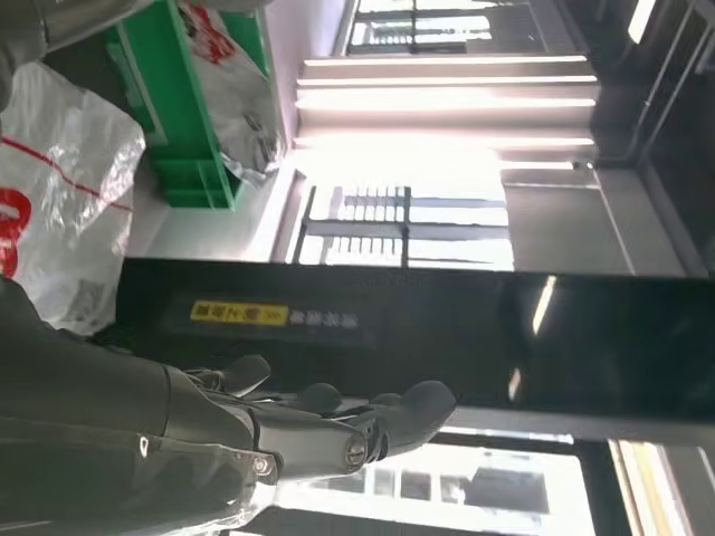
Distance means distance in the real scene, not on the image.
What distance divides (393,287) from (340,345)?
0.065 m

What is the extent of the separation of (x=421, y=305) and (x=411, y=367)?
5.3 cm

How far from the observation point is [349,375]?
0.334 m

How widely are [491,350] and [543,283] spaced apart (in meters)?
0.073

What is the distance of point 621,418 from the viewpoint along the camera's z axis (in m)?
0.311

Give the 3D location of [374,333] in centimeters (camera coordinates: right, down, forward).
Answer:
(1.2, 4.8, 35.4)

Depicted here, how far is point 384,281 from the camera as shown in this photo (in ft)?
1.260

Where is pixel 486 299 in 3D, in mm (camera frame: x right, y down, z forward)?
(95, 24, 366)

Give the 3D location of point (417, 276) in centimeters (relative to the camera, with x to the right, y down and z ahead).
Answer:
(4.6, 0.7, 38.4)

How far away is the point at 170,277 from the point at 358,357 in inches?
7.17

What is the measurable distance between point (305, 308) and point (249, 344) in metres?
0.051

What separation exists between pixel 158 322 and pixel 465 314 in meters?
0.239

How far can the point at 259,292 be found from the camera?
15.28 inches

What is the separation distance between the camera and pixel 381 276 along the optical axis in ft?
1.271

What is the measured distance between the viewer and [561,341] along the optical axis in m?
0.341

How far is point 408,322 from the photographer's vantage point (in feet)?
1.177

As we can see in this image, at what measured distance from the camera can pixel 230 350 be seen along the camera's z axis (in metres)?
0.354

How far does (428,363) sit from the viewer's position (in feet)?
1.102
